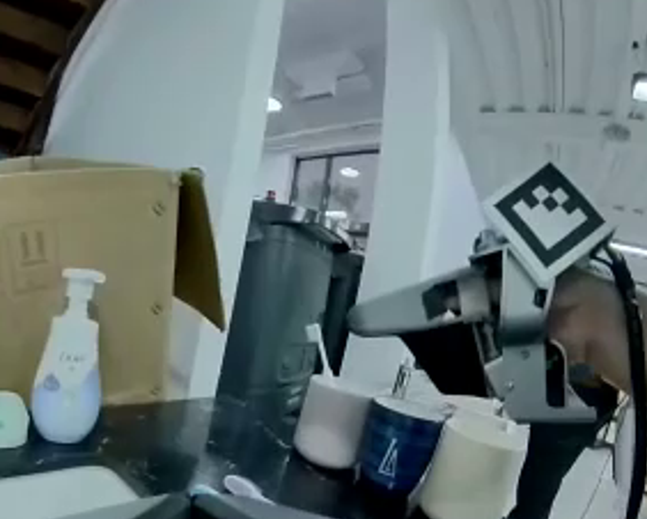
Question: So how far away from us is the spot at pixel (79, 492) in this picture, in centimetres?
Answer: 18.3 cm

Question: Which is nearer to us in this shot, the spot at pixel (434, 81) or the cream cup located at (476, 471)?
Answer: The cream cup located at (476, 471)

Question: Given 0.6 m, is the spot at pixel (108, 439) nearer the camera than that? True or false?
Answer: True

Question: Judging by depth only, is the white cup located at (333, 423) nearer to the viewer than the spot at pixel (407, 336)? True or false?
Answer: False

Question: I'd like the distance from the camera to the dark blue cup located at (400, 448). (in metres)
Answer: 0.323 m

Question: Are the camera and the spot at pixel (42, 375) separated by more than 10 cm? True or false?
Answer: True

